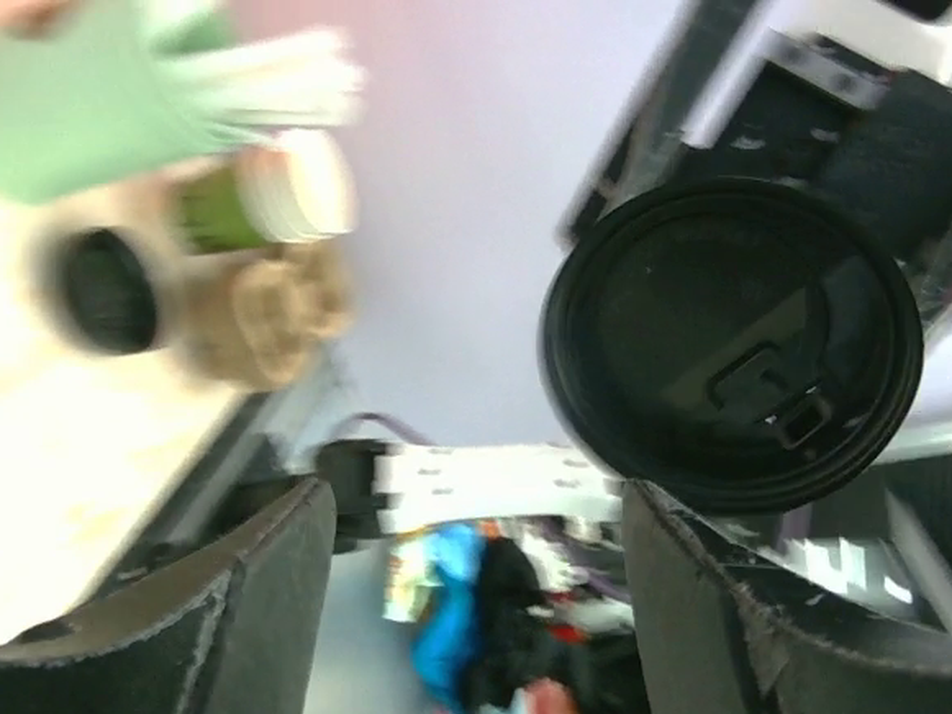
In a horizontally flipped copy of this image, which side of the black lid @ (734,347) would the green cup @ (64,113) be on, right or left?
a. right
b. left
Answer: a
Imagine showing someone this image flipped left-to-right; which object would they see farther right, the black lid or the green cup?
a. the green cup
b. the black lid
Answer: a
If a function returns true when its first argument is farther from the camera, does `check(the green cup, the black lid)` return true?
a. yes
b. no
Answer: a
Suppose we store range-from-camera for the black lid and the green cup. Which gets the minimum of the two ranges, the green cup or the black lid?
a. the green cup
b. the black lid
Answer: b
